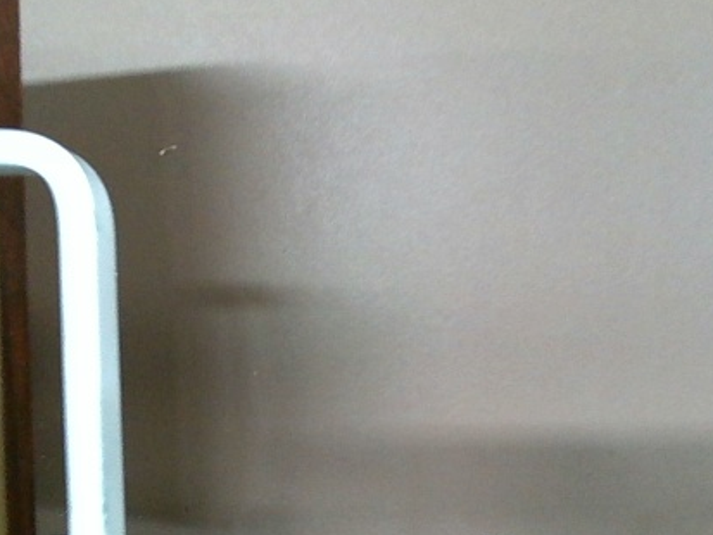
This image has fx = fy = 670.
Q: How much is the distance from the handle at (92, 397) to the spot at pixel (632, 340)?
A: 7.8 in.
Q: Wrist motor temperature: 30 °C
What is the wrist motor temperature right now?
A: The wrist motor temperature is 30 °C.
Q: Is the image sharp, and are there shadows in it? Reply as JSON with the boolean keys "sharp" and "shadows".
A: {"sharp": false, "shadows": true}
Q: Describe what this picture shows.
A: A white bent bar stands at the left edge beside a strip of dark reddish-brown material, in front of a plain grey-brown surface with soft shadows on it.
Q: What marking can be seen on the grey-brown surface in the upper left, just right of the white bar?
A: a tiny pale fleck or scratch
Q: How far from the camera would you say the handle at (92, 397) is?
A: 5.2 in.
